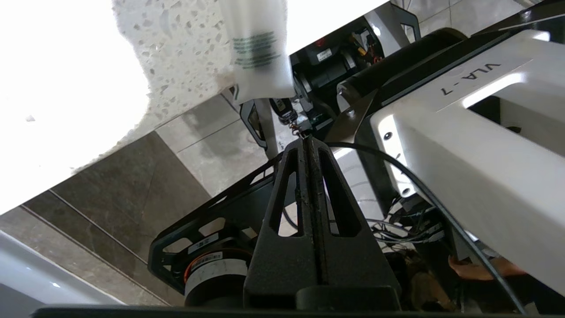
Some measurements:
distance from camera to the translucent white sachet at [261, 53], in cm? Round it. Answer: Looks like 16 cm.
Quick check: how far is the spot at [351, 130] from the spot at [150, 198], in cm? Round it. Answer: I get 67 cm.
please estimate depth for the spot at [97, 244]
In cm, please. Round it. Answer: It's about 56 cm away.
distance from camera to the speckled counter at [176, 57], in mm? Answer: Roughly 167 mm from the viewpoint.
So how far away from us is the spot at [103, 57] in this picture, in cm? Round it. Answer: Somewhere near 16 cm.
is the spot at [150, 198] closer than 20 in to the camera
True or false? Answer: false
